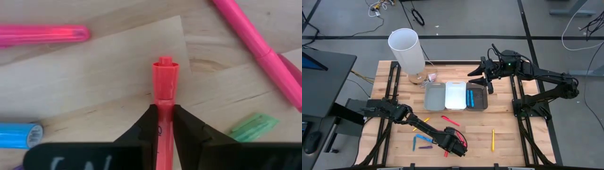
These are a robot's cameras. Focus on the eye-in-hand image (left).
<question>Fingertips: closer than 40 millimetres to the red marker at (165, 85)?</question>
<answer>yep</answer>
